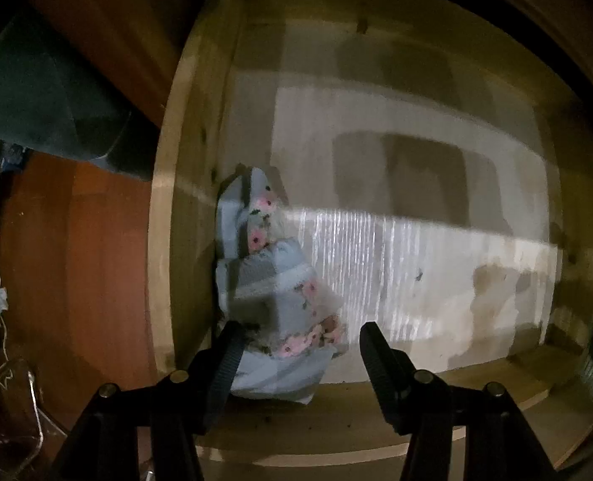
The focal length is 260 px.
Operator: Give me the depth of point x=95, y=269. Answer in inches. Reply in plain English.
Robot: I'd say 15.2 in.
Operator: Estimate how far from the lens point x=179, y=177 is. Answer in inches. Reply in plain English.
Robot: Maybe 3.5 in.
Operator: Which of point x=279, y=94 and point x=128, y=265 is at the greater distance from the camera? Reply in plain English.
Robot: That would be point x=128, y=265.
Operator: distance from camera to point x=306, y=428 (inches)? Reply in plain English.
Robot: Estimated at 4.3 in.
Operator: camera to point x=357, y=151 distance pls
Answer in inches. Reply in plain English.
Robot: I'd estimate 6.2 in.
